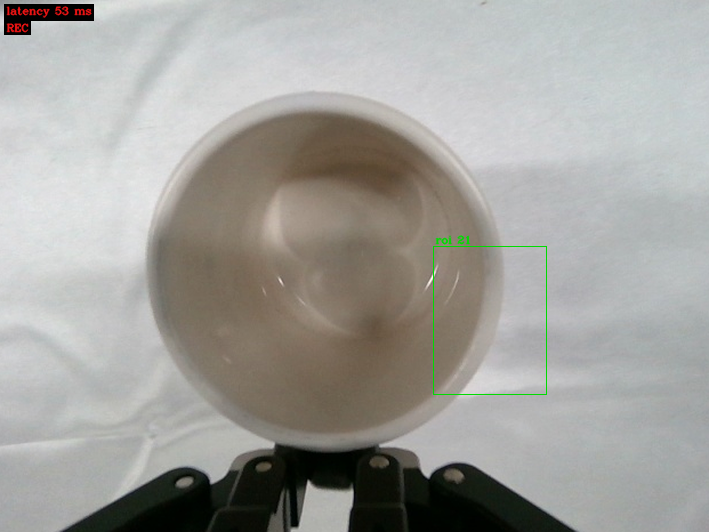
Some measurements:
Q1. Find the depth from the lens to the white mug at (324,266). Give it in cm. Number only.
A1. 19

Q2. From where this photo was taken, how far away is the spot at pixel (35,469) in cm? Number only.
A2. 33

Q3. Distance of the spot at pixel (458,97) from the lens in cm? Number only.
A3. 27

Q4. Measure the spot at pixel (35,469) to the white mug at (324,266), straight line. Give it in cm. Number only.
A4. 31

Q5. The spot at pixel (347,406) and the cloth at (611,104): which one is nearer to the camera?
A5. spot at pixel (347,406)

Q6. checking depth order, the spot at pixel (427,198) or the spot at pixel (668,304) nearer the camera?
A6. spot at pixel (427,198)

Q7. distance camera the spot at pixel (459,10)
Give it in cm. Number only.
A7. 27

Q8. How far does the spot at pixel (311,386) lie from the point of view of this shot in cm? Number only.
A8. 16

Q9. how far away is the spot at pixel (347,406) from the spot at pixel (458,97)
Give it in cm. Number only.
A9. 21

